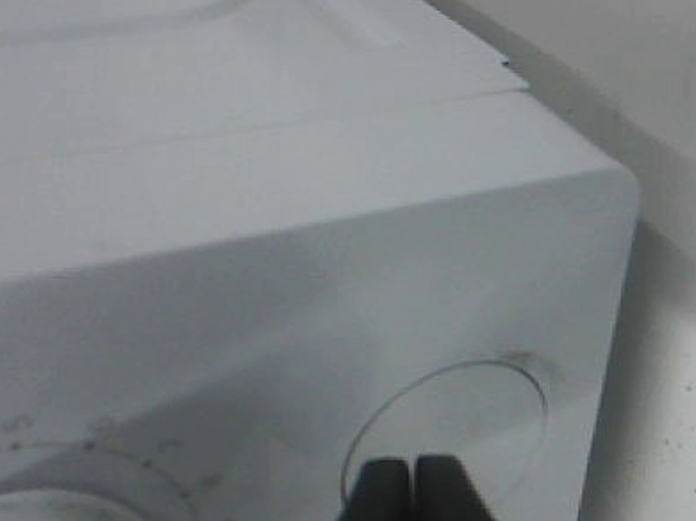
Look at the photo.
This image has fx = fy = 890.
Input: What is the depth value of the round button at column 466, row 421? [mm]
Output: 135 mm
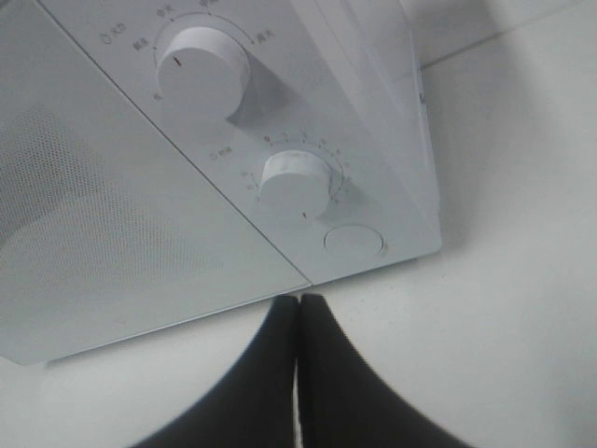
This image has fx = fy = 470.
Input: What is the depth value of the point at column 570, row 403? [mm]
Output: 209 mm
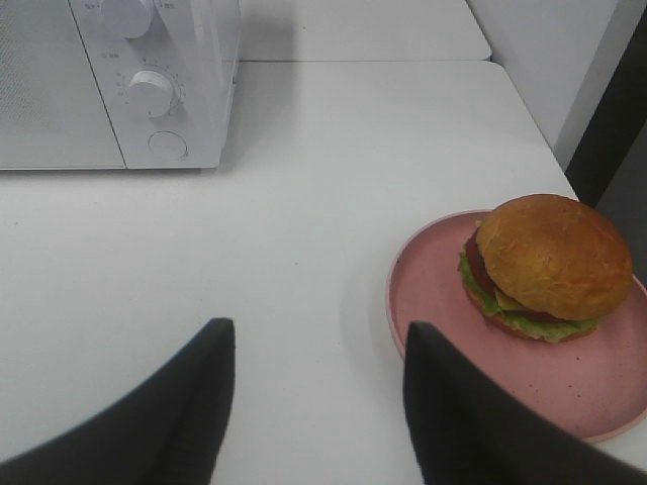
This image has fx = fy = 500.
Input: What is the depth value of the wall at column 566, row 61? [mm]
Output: 526 mm
